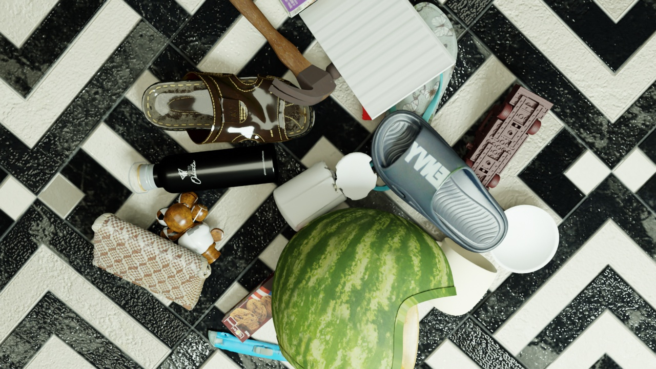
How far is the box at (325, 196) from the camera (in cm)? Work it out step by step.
Opposite edges: (276, 206), (371, 159)
True size across the view ≈ 16.4 cm
Size in pixels = √((371 - 276)² + (206 - 159)²) = 106 px
Focal length ≈ 470 px
Depth = focal length · true size / size in pixels = 470 · 16.4 / 106 = 72.7 cm
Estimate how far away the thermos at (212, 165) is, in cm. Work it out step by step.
Opposite edges: (128, 179), (277, 162)
True size across the view ≈ 23.3 cm
Size in pixels = √((277 - 128)² + (179 - 162)²) = 150 px
Depth = focal length · true size / size in pixels = 470 · 23.3 / 150 = 73.0 cm
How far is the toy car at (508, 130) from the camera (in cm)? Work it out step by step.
Opposite edges: (537, 95), (476, 174)
True size across the view ≈ 15.6 cm
Size in pixels = √((537 - 476)² + (174 - 95)²) = 100 px
Depth = focal length · true size / size in pixels = 470 · 15.6 / 100 = 73.3 cm
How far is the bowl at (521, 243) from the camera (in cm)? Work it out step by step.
Opposite edges: (490, 251), (556, 251)
True size across the view ≈ 10.7 cm
Size in pixels = 556 - 490 = 66 px
Depth = focal length · true size / size in pixels = 470 · 10.7 / 66 = 76.2 cm
